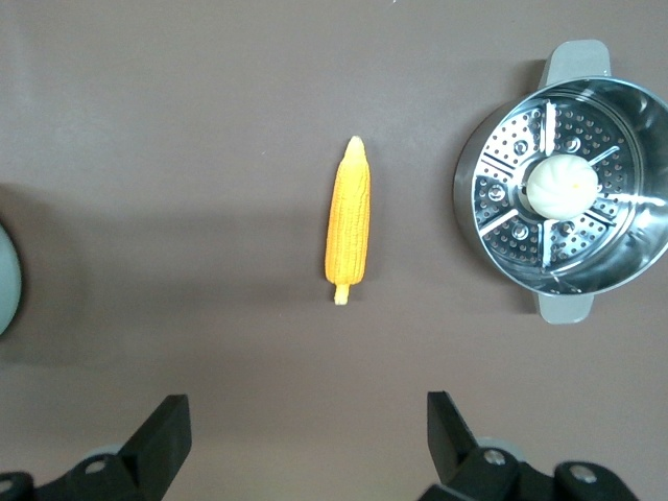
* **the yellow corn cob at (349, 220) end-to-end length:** 20.8 centimetres
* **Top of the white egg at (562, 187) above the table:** 4.5 centimetres
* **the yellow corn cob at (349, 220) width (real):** 4.8 centimetres
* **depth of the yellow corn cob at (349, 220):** 48.1 centimetres
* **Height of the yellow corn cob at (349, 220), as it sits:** 4.1 centimetres
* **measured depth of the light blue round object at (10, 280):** 50.2 centimetres
